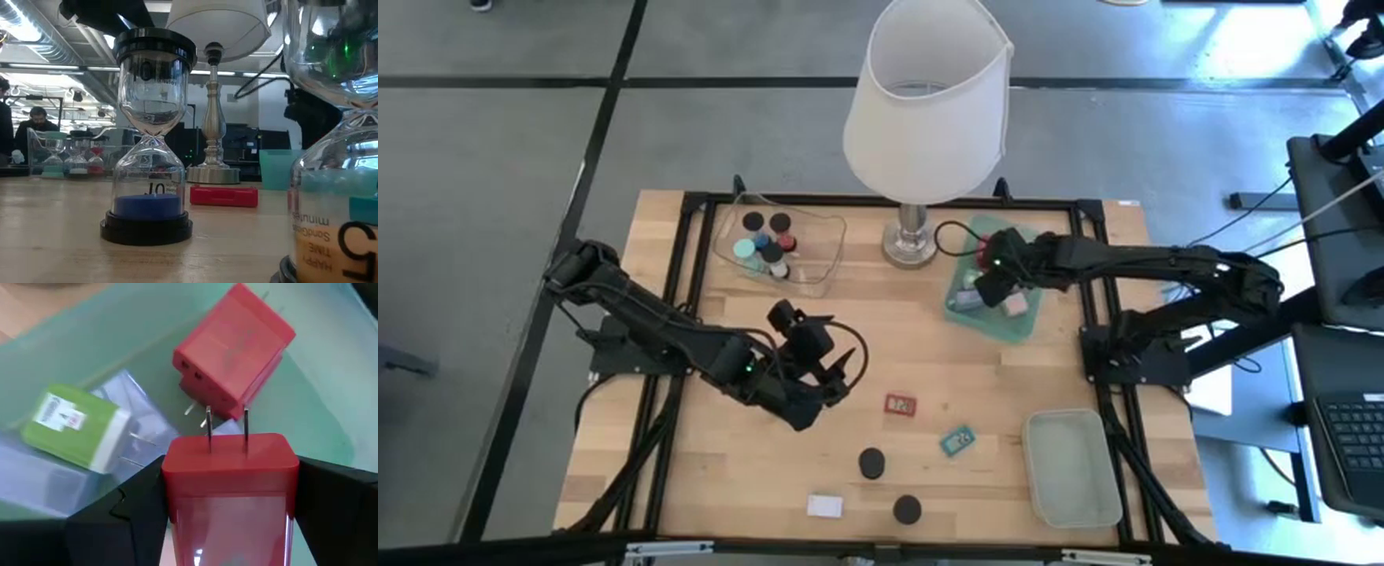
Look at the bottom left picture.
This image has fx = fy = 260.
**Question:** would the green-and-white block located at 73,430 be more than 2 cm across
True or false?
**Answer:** True.

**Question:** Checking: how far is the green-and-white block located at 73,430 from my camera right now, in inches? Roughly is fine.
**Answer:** Roughly 4 in.

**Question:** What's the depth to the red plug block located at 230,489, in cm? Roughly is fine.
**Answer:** Roughly 8 cm.

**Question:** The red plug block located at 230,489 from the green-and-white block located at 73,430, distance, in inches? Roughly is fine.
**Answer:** Roughly 3 in.

